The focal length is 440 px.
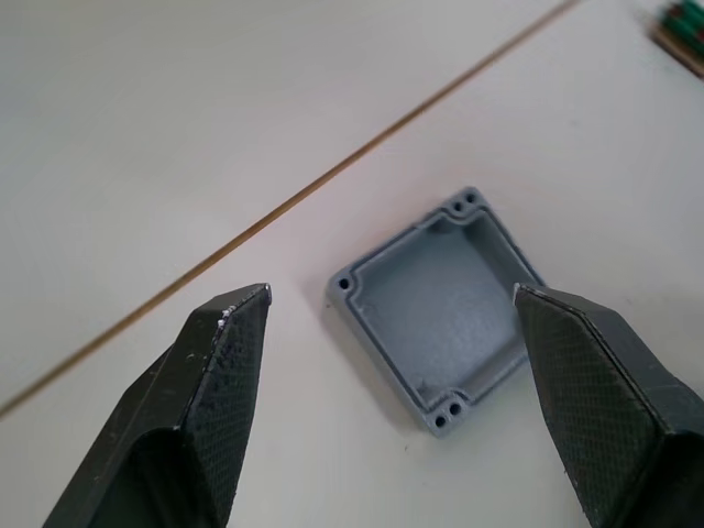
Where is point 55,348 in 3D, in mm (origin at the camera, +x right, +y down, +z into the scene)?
(-106, 30, 152)

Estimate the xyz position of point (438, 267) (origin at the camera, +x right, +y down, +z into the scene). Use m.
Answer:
(0.035, 0.002, 0.180)

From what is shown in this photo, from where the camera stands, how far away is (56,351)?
0.497 feet

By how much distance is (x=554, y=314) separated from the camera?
0.08 m

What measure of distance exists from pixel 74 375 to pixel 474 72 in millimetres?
214

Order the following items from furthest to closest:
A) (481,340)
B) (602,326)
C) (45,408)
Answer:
(481,340) > (45,408) > (602,326)

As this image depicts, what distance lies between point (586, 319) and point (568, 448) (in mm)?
24

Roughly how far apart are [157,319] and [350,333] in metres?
0.07

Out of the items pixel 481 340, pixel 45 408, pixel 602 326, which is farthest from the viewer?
pixel 481 340

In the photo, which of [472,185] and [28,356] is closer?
[28,356]

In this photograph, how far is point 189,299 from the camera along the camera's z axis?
0.536 feet

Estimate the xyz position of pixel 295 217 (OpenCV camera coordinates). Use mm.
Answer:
(-24, -19, 177)

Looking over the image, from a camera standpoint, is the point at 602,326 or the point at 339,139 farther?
the point at 339,139

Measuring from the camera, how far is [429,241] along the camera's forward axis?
0.18 m

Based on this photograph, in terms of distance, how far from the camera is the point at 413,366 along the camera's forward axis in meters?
0.17

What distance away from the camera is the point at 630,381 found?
6.3 centimetres

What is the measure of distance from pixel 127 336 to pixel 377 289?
0.311 feet

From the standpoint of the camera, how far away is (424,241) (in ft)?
0.60

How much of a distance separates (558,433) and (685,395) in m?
0.03

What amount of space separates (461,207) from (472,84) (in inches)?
2.74

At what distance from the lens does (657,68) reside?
23.4cm

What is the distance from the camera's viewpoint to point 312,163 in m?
0.18

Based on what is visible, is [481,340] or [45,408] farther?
[481,340]
